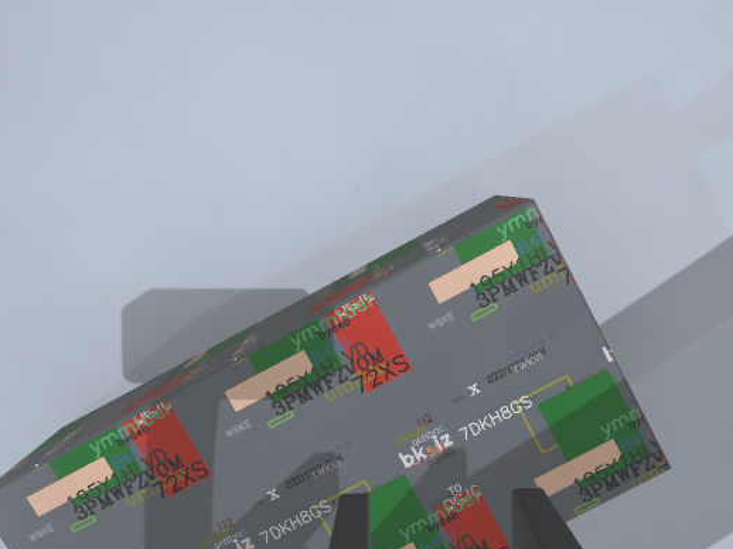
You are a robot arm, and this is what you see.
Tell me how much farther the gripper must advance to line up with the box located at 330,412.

2.8 cm

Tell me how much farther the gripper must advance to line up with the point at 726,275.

6.6 cm

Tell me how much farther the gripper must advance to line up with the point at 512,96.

6.6 cm

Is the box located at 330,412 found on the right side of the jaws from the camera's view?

Nope

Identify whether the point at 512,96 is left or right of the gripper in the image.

Right

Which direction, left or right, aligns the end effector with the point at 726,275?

Right

